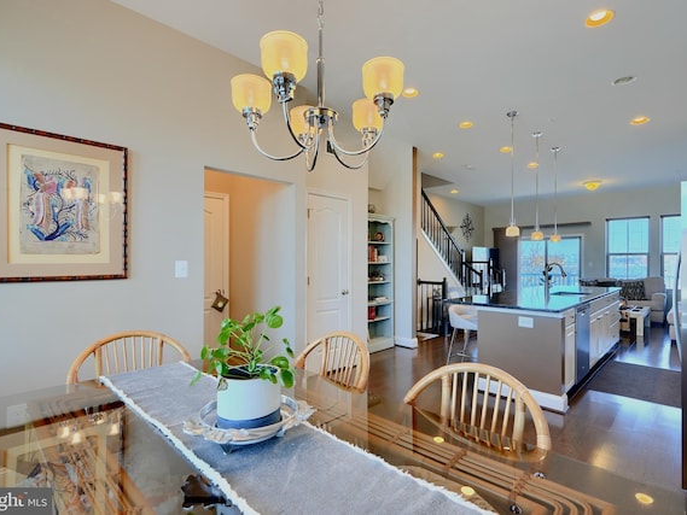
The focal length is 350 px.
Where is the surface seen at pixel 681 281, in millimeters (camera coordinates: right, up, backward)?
(1811, -129, -1838)

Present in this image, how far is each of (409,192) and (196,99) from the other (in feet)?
11.1

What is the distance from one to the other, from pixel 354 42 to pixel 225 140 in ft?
4.33

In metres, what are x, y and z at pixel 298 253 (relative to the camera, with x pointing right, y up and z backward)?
(-0.45, 0.04, -3.64)

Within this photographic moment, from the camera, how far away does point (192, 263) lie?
2.89 metres

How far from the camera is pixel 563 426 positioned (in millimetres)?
2813

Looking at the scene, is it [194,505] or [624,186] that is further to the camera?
[624,186]

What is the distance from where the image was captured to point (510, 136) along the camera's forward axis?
4804 mm

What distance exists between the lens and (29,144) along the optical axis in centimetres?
217

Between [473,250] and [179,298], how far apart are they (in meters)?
8.55

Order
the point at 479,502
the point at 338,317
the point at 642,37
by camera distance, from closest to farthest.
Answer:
the point at 479,502, the point at 642,37, the point at 338,317

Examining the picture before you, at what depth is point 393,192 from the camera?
18.8 ft

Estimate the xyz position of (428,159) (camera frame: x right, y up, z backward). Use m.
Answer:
(1.46, 1.69, -6.06)

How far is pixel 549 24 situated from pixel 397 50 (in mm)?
1105

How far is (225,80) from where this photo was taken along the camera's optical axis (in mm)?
3064

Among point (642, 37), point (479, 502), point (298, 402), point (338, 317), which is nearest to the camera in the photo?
point (479, 502)

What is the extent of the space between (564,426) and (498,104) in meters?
3.20

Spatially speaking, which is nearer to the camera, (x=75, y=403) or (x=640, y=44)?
(x=75, y=403)

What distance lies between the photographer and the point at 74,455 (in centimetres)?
107

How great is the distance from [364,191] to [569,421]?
3.24 m

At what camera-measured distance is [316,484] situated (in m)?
0.89

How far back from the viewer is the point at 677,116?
155 inches

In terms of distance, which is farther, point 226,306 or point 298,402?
point 226,306
